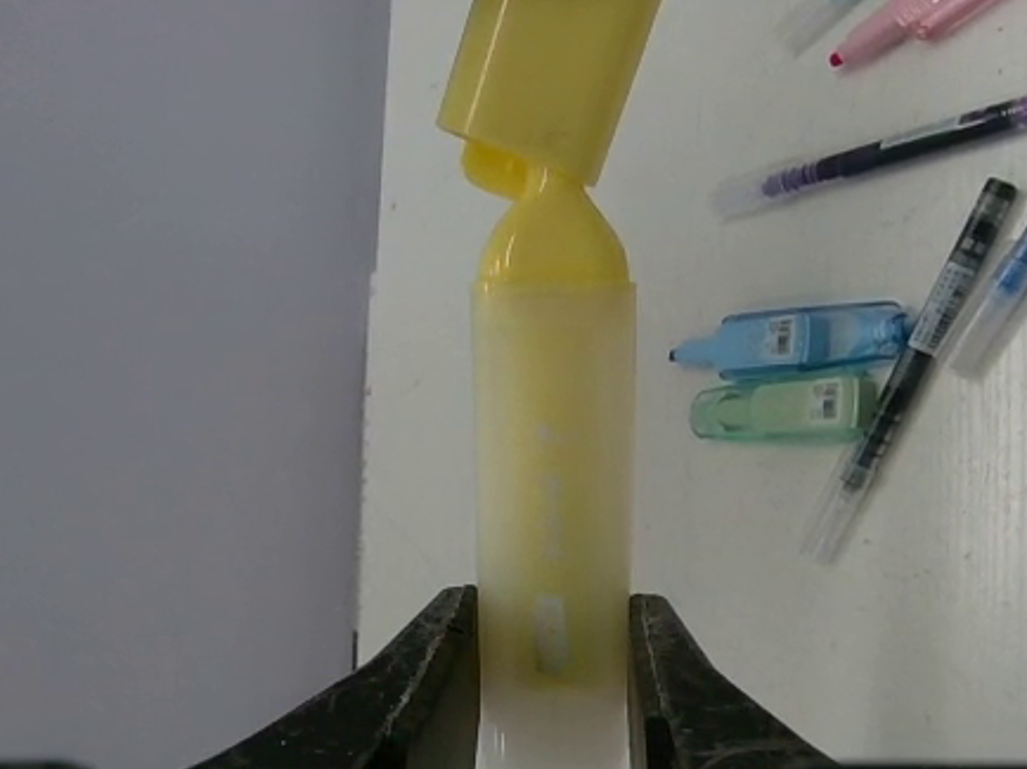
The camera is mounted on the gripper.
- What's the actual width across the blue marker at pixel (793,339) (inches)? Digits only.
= 0.9
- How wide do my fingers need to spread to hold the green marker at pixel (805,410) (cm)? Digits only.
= 2.2
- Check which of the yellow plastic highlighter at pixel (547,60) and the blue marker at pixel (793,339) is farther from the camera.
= blue marker
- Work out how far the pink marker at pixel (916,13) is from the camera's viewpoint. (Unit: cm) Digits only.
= 31.4
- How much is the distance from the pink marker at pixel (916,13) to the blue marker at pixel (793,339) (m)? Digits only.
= 0.116
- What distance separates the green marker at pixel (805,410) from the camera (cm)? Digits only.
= 34.2
